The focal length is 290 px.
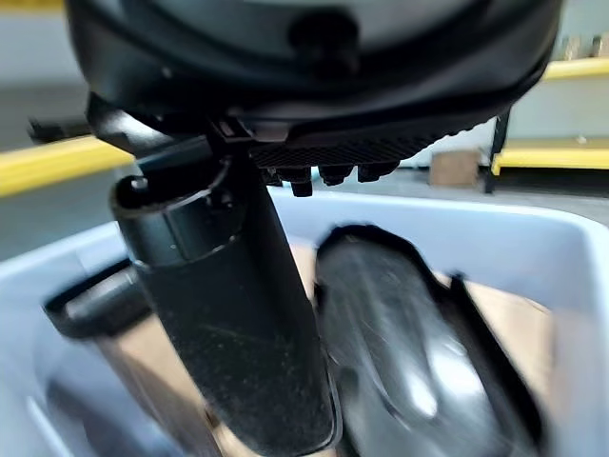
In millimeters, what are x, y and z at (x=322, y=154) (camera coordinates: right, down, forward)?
(5, -23, 79)

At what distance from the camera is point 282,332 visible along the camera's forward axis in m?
0.070

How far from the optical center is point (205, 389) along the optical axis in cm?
7.9

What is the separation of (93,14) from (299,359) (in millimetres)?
81

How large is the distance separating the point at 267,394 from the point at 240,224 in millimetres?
48

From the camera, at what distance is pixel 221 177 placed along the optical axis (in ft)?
0.188

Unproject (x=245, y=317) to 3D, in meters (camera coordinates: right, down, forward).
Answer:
(-0.013, 0.018, 0.065)

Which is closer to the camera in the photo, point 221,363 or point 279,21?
point 279,21

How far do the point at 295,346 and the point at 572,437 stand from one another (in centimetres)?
16.7

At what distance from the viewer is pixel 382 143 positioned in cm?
7.5

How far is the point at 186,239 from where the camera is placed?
5.7 cm

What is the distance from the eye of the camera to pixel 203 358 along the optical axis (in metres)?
0.071

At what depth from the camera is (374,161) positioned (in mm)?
86

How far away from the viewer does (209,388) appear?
3.03 inches

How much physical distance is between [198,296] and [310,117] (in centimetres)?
4.6

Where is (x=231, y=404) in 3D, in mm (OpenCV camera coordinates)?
(-20, 45, 78)

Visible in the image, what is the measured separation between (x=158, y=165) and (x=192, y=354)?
4.5cm

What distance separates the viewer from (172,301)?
0.064 meters

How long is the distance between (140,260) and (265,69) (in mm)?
46

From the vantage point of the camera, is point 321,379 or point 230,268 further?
point 321,379
